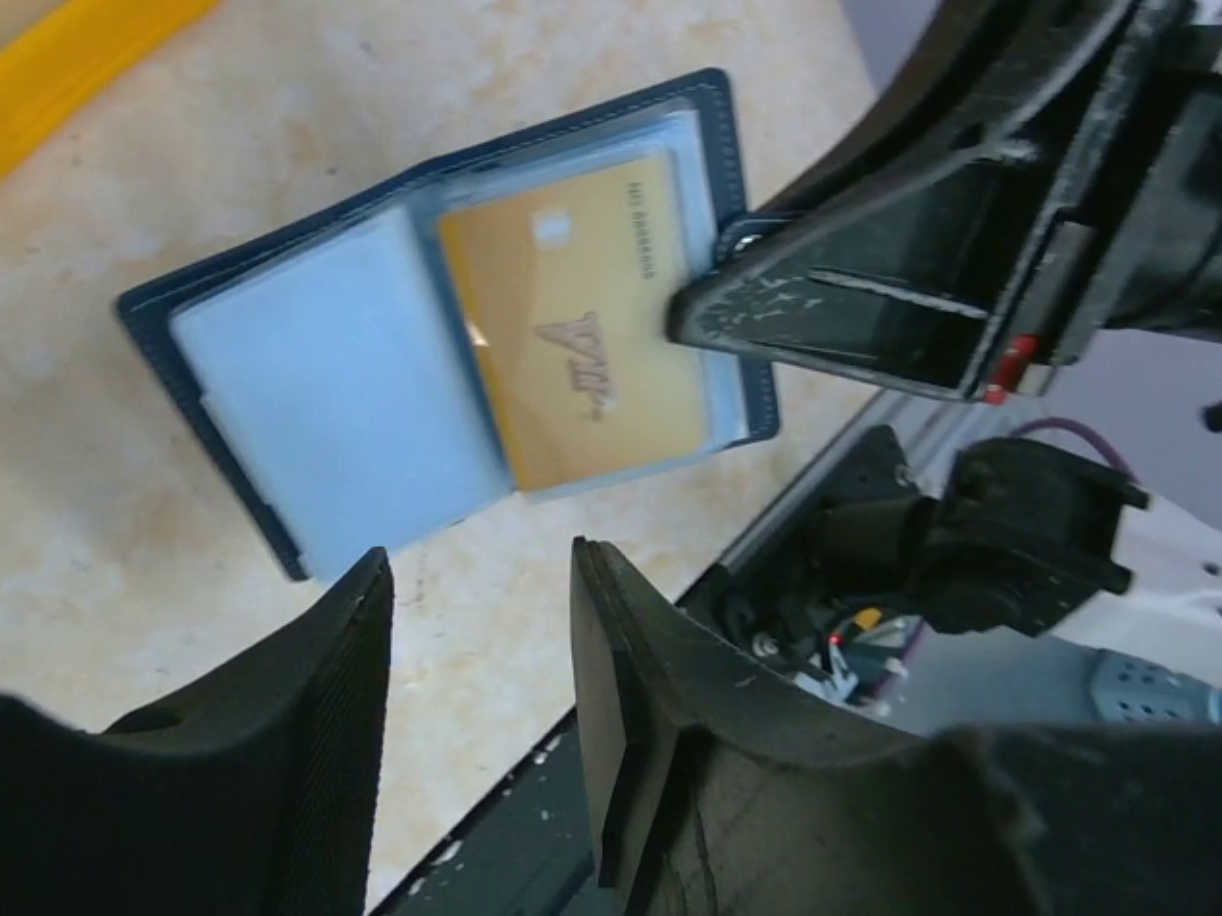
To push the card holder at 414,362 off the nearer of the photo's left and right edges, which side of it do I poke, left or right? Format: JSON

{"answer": "right"}

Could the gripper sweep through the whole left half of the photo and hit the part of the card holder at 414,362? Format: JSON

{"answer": "yes"}

